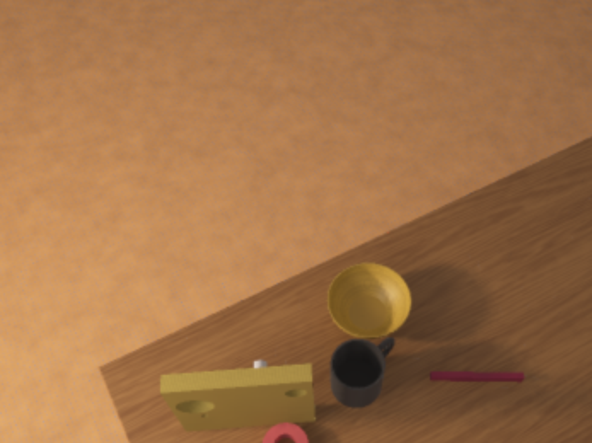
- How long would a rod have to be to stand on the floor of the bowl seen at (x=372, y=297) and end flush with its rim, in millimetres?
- 44mm
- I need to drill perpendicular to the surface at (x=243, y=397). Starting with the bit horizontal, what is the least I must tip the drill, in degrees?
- 0 degrees
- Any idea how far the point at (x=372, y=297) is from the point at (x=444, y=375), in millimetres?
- 170mm
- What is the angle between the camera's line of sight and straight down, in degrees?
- 34 degrees
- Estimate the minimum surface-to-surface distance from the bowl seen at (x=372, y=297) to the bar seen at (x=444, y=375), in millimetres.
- 79mm
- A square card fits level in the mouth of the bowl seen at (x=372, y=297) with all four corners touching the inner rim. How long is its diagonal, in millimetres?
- 123mm
